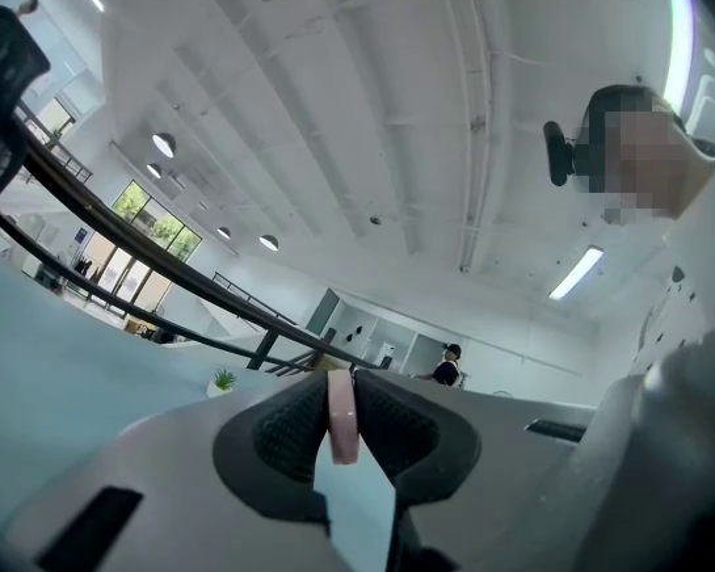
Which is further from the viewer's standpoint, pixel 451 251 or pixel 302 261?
pixel 302 261

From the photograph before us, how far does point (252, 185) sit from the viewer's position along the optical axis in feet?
15.021

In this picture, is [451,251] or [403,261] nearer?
[451,251]

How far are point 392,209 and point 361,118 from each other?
5.852ft

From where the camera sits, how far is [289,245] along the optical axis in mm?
6232

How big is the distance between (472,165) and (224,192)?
21.193ft

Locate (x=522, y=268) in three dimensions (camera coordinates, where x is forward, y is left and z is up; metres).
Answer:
(3.044, -2.968, 0.274)

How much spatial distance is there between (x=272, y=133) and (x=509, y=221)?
14.397 feet

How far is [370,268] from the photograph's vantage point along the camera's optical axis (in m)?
4.889

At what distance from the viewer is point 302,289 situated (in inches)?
213.09

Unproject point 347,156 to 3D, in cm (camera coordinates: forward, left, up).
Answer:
(300.2, 14.5, 221.3)

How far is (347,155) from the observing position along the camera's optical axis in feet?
9.762

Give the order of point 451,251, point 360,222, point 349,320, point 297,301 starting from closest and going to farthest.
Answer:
1. point 451,251
2. point 360,222
3. point 297,301
4. point 349,320

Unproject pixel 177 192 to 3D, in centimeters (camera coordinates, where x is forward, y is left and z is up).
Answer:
(412.3, 527.5, 274.5)

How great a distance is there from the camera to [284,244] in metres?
6.355

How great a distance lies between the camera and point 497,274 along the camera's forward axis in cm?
359.7

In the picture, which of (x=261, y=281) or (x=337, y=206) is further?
(x=261, y=281)

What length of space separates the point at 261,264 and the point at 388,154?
5.457 meters

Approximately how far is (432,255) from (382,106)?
10.481 feet

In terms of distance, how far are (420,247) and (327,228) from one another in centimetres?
267.3

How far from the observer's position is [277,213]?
5.431 metres

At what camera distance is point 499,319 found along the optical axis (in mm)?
3343

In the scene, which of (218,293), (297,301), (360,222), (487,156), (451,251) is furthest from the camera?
(297,301)
